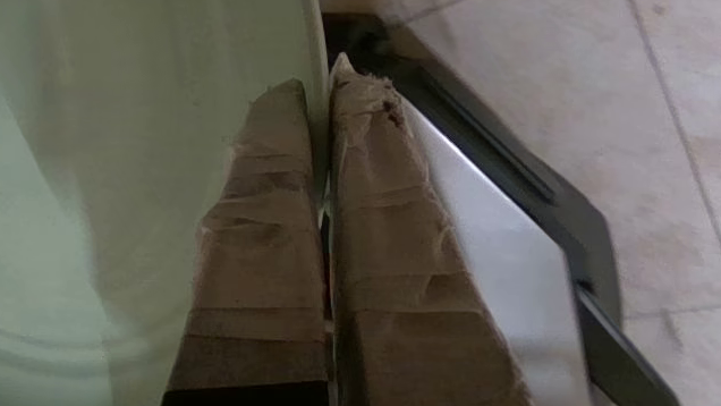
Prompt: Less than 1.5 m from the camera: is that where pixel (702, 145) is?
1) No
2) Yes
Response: 2

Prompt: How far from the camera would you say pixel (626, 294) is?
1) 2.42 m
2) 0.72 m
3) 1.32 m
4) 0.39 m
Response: 2

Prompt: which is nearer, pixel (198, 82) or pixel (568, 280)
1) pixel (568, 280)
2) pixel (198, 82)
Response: 2

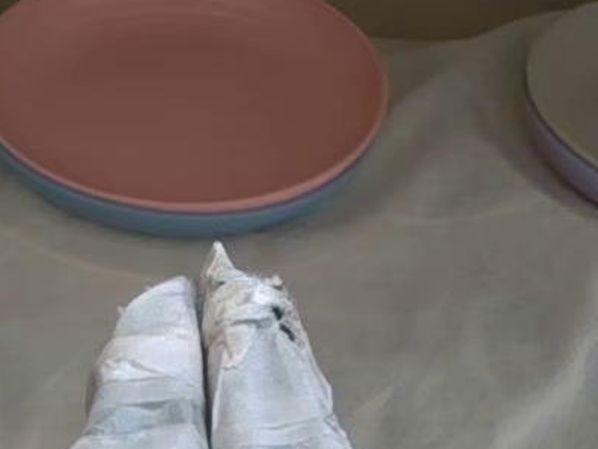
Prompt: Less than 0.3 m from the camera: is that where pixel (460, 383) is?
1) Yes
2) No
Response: 2

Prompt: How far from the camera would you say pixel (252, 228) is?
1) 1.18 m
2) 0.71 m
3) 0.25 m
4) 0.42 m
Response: 4

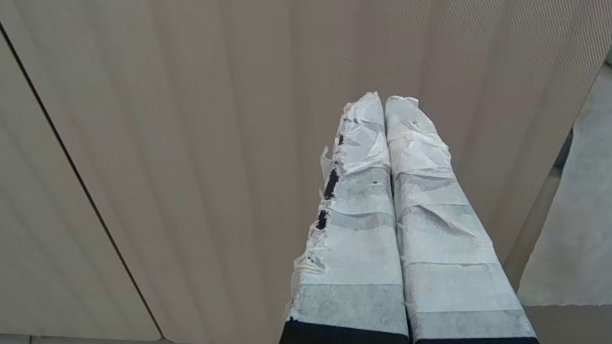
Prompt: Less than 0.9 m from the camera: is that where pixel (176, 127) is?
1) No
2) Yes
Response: 2

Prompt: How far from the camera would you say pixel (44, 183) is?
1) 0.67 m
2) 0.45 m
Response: 2

